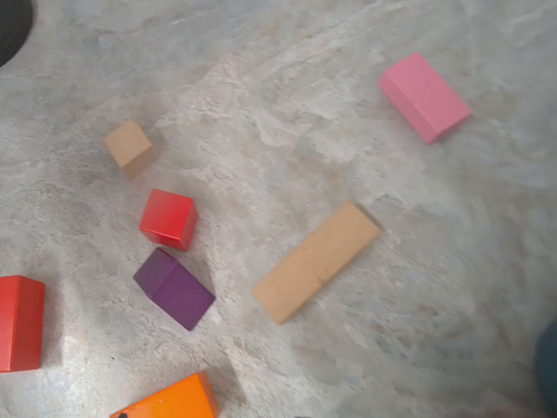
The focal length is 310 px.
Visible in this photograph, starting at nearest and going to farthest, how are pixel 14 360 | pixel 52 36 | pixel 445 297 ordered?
pixel 14 360, pixel 445 297, pixel 52 36

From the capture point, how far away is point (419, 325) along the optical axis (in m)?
0.222

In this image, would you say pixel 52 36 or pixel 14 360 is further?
pixel 52 36

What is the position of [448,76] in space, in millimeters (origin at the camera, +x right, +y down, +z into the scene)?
(127, -94, 290)

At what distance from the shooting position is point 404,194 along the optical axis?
0.253 m

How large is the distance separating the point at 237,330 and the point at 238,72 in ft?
0.656

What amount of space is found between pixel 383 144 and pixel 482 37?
12.1 centimetres

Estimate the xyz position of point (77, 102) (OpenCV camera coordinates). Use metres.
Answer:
(-0.180, -0.089, 0.261)

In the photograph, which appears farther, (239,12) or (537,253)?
(239,12)

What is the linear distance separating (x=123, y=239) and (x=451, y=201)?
0.241 metres

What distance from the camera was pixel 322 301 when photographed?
0.726 feet

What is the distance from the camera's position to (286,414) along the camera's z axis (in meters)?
0.195

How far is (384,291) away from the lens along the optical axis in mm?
228

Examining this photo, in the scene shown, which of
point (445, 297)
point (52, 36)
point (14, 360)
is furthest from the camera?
point (52, 36)

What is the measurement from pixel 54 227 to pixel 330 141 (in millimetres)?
228

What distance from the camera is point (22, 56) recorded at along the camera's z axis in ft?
0.895

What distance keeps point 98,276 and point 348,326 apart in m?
0.183

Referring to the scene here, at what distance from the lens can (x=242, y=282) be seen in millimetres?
221

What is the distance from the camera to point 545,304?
23.3cm

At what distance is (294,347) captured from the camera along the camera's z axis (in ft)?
0.687

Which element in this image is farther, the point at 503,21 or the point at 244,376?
the point at 503,21

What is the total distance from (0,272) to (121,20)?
0.239 meters

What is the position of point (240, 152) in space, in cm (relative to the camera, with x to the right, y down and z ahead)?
(-3.3, -4.1, 25.5)
